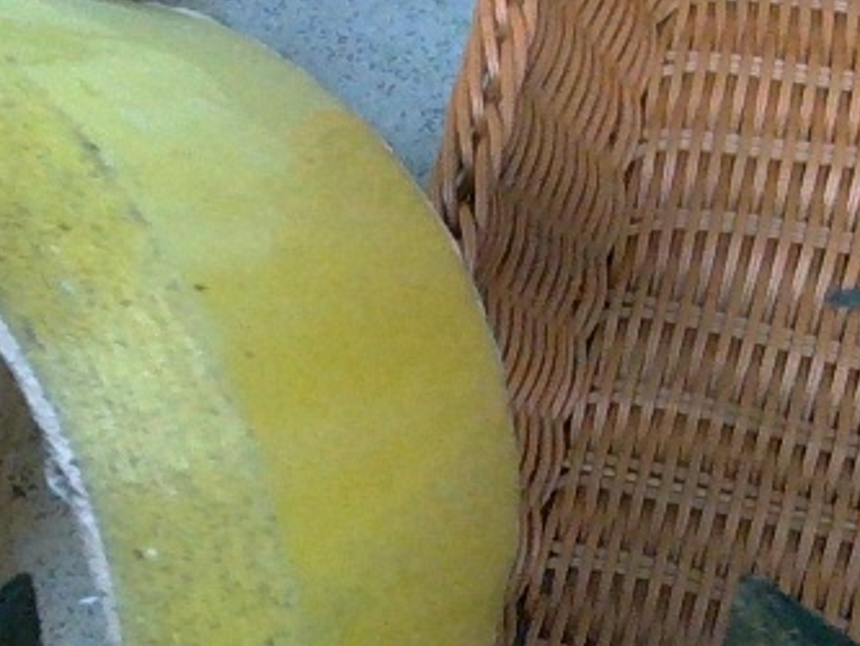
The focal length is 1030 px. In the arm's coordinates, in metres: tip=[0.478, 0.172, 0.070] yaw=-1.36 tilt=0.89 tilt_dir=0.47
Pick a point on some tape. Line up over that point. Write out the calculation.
Tape: at (228, 303)
Where the gripper would land: (358, 599)
Gap right in the picture: about -0.001 m
Gap up in the picture: about 0.018 m
Picture right, in the arm's axes = (cos(yaw), sin(yaw)) = (cos(-1.36), sin(-1.36)) = (0.209, -0.978)
Picture up, in the arm's axes = (-sin(yaw), cos(yaw)) = (0.978, 0.209)
Move = gap right * picture right + gap up * picture up = -0.001 * (0.209, -0.978) + 0.018 * (0.978, 0.209) = (0.017, 0.005) m
New position = tip + move = (0.478, 0.172) + (0.017, 0.005) = (0.495, 0.177) m
Length of the move = sqrt(0.017^2 + 0.005^2) = 0.018 m
Already lined up (within 0.02 m)? 0.018 < 0.02, so yes
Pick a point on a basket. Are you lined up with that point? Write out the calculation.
Basket: at (794, 254)
Where the gripper would land: (358, 599)
Gap right in the picture: about 0.075 m
Gap up in the picture: about 0.095 m
Picture right, in the arm's axes = (cos(yaw), sin(yaw)) = (cos(-1.36), sin(-1.36)) = (0.209, -0.978)
Picture up, in the arm's axes = (-sin(yaw), cos(yaw)) = (0.978, 0.209)
Move = gap right * picture right + gap up * picture up = 0.075 * (0.209, -0.978) + 0.095 * (0.978, 0.209) = (0.109, -0.053) m
New position = tip + move = (0.478, 0.172) + (0.109, -0.053) = (0.587, 0.119) m
Length of the move = sqrt(0.109^2 + (-0.053)^2) = 0.121 m
Lined up (within 0.02 m)? 0.121 >= 0.02, so no
